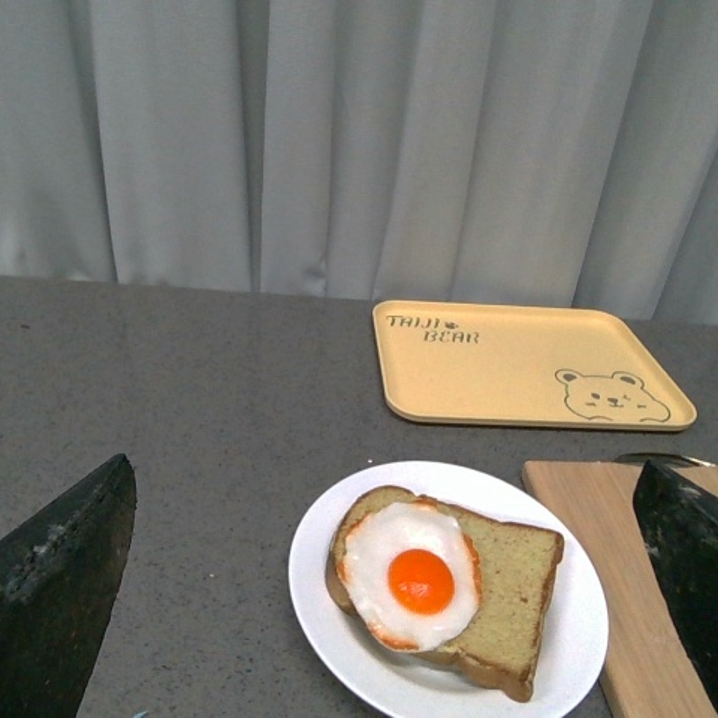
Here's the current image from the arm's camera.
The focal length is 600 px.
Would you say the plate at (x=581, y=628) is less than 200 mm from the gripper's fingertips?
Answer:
no
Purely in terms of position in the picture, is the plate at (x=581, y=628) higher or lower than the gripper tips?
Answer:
lower
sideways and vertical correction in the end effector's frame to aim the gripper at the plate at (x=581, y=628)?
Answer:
right 145 mm, down 249 mm
